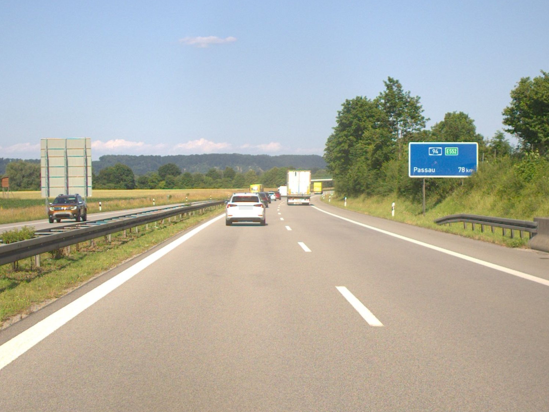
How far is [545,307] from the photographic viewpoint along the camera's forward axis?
665 inches

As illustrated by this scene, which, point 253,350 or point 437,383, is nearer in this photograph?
point 437,383

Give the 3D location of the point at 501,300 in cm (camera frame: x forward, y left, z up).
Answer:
(1765, -315, -131)

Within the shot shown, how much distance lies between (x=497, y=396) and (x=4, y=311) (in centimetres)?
758

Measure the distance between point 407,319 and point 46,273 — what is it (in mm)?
8546

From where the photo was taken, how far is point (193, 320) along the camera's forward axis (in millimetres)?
14749

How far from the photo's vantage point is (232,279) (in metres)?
21.4

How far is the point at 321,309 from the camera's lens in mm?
16139

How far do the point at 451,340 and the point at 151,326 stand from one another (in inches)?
132

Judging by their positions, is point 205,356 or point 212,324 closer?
point 205,356

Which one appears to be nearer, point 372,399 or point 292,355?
point 372,399

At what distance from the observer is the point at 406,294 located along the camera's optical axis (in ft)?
60.4

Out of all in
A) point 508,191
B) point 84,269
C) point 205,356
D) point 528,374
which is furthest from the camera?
point 508,191

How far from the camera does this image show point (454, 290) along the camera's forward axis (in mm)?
19383

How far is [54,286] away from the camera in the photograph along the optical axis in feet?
61.7

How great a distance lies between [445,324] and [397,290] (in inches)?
187

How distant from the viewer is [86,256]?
26840 mm

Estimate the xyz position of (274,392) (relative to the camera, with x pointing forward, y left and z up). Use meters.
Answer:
(9.66, 0.00, -1.41)

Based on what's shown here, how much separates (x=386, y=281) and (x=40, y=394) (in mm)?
12222

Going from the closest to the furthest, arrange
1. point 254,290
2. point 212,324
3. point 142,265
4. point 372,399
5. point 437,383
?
point 372,399, point 437,383, point 212,324, point 254,290, point 142,265

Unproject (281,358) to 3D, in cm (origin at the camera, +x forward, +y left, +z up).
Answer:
(1148, -7, -137)

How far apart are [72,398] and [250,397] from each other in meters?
1.30

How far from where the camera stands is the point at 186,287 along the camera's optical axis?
19479mm
